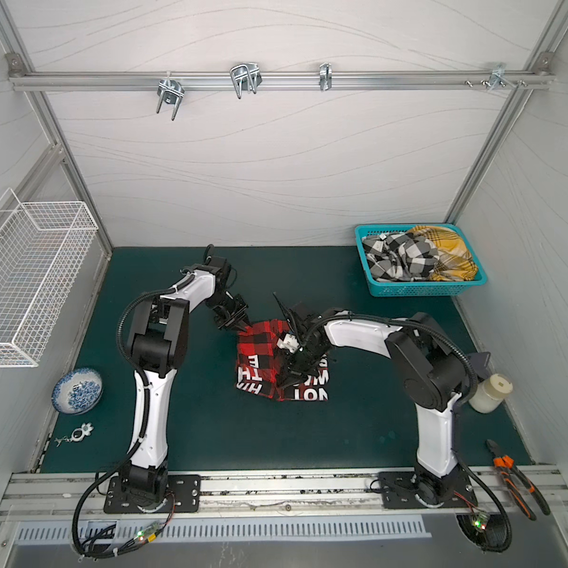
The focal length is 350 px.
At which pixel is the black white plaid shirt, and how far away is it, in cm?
(396, 256), 111.9 cm
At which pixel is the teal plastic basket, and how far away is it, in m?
(377, 288), 1.068 m
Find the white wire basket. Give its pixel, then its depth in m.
(2, 299), 0.700 m
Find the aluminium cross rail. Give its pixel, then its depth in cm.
(20, 79), 79.0 cm
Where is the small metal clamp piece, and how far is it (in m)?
(78, 434), 0.821 m
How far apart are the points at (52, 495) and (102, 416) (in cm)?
17.8
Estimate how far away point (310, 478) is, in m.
0.783
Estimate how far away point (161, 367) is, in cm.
60.6
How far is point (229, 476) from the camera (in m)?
0.785
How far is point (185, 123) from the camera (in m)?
0.920
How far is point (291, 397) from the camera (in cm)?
88.0
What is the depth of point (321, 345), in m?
0.740
